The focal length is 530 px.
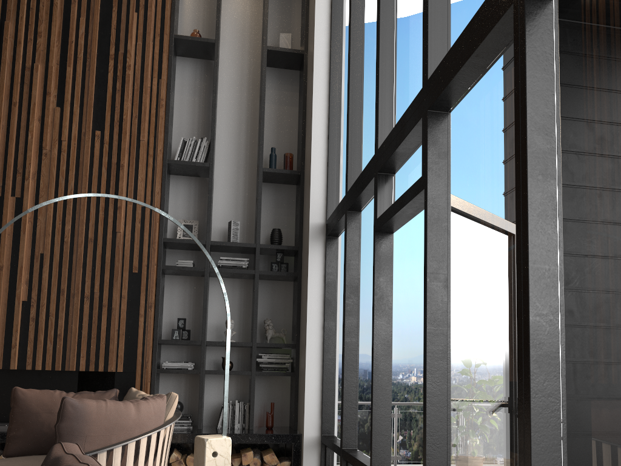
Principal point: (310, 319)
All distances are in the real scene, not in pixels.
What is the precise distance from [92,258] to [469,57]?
4004 mm

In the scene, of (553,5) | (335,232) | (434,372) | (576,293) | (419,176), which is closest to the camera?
(576,293)

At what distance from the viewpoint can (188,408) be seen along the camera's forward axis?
5.56m

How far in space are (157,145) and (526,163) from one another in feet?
14.3

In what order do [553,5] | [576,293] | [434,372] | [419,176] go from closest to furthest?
[576,293], [553,5], [434,372], [419,176]

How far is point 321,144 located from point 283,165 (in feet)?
2.68

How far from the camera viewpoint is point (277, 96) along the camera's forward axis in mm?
6024

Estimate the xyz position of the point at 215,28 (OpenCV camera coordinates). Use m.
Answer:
(-1.07, -3.27, 5.98)

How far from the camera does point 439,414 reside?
249 centimetres

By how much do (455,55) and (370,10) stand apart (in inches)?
92.2

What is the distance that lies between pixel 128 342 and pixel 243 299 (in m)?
1.30

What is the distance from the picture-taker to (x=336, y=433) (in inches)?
190

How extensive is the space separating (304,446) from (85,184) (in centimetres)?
325

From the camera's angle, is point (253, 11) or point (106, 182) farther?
point (253, 11)

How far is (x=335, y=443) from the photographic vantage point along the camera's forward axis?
14.6 ft

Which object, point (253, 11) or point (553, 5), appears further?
point (253, 11)

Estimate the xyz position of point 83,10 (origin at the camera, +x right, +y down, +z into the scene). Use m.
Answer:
(-2.24, -3.06, 5.25)

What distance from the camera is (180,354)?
5593 mm

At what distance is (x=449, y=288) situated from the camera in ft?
8.33

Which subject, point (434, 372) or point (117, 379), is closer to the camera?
point (434, 372)

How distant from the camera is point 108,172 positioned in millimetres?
5162

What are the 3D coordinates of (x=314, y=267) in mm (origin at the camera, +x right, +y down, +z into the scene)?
(38, -505, 5135)

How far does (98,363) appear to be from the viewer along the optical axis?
499 cm
